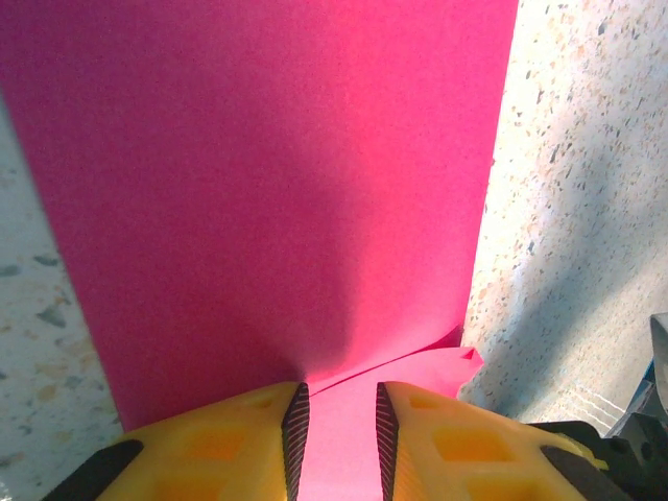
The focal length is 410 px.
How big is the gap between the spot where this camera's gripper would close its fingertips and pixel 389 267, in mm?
32

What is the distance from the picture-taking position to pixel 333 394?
0.100 m

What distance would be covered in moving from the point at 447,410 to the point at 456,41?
0.237 ft

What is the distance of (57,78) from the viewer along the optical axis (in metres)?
0.046

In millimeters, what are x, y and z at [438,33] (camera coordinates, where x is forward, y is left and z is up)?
(79, -20, 42)

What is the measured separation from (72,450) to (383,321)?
68 millimetres

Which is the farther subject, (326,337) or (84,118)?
(326,337)

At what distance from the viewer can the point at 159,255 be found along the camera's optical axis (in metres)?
0.061

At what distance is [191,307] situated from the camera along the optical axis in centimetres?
6.7

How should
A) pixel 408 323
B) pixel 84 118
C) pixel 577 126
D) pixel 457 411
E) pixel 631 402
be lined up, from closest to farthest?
1. pixel 84 118
2. pixel 457 411
3. pixel 408 323
4. pixel 577 126
5. pixel 631 402

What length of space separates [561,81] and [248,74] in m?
0.096

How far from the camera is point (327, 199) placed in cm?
7.7

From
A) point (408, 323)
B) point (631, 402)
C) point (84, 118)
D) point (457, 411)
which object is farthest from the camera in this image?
point (631, 402)

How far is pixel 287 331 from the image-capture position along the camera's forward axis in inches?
3.27

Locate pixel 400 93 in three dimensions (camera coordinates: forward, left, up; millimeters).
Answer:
(78, -13, 30)

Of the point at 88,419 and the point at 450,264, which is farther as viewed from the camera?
the point at 450,264

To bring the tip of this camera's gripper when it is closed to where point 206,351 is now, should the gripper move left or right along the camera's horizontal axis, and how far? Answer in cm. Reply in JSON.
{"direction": "left", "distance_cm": 2.4}

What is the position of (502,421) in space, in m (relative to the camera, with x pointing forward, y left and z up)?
(0.069, -0.029, -0.029)

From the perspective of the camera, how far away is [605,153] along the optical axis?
0.153m

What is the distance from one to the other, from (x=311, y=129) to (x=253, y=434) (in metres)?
0.051

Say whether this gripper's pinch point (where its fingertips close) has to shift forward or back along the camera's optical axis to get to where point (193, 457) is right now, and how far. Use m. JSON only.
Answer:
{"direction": "back", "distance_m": 0.034}

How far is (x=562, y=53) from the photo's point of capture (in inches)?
4.27

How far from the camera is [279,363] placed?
8.5cm

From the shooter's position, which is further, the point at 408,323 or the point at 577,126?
the point at 577,126

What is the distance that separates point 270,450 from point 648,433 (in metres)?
0.167

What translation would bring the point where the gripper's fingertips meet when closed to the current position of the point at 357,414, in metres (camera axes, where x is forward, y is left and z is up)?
(0.018, -0.005, -0.011)
